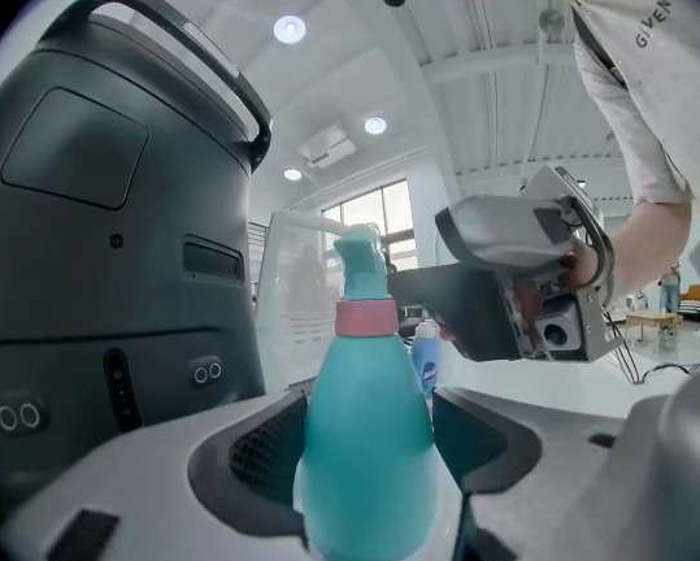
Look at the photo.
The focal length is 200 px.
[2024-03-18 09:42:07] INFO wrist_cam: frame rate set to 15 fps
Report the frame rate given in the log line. 15 fps
From where the camera stands, is the spot at pixel (x=524, y=153) or the spot at pixel (x=301, y=470) closer? The spot at pixel (x=301, y=470)
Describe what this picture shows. A gripper holds a teal bottle with a pink collar in a bright white room, with a large dark machine on the left and a person's arm holding a grey device on the right.
depth of the teal spray bottle at (x=365, y=408) About 64 millimeters
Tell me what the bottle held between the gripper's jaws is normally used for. It is normally used for spraying liquid, such as a cleaning product.
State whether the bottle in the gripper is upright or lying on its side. The bottle is upright.
